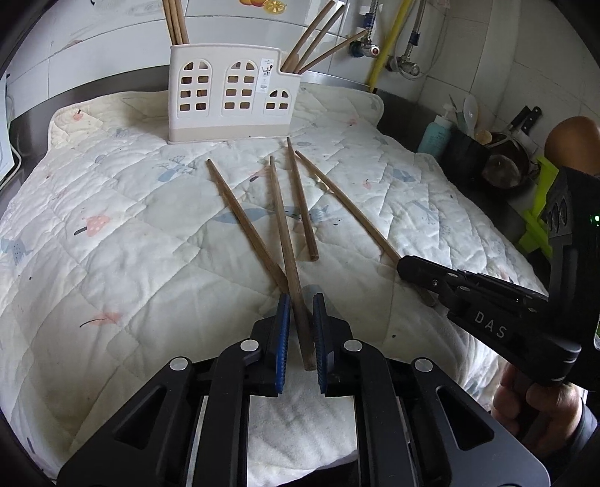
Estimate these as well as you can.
Point [150, 275] is at a depth of 124 millimetres.
Point [443, 154] lies at roughly 468 millimetres from the camera.
Of point [269, 170] and point [353, 312], the one farther from the camera is point [269, 170].
In terms of distance to the camera, between point [287, 389] and point [422, 233] the larger belongs to point [422, 233].
The distance separating point [353, 312] and point [150, 275] is roughly 132 millimetres.
